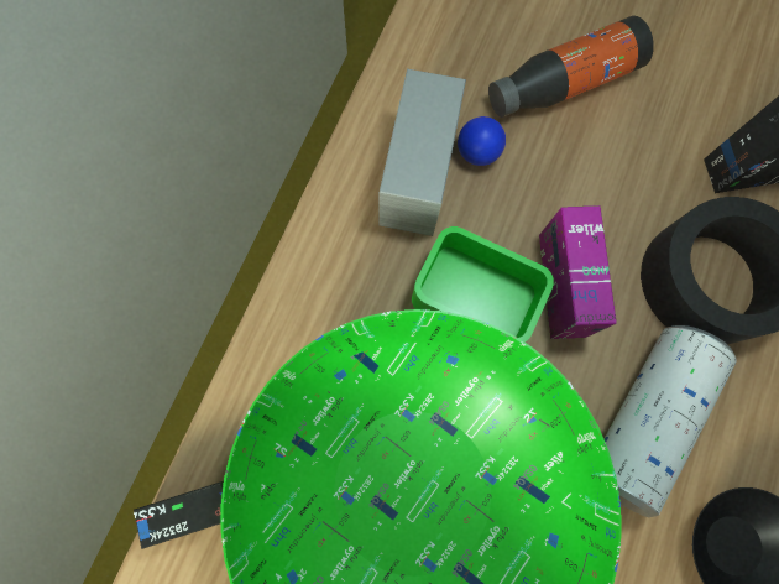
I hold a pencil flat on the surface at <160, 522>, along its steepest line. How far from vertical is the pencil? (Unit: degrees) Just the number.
90
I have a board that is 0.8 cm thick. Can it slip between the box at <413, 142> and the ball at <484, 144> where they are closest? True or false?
False
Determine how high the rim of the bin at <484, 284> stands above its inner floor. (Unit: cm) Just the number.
3.6
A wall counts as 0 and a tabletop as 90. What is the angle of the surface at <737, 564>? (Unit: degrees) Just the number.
90
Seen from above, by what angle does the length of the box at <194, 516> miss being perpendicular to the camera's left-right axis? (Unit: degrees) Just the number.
69
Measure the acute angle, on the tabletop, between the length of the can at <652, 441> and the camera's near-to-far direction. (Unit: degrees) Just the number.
29
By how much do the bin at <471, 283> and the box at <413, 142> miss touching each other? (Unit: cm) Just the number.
1.0
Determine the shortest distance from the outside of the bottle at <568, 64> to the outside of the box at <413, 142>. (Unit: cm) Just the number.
3.5
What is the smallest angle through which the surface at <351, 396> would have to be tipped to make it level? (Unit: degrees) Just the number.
37
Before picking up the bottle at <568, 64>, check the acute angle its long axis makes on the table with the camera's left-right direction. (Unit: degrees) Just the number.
25
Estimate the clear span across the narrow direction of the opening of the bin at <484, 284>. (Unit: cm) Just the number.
5.6
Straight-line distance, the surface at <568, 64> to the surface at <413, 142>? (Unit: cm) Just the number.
15.7
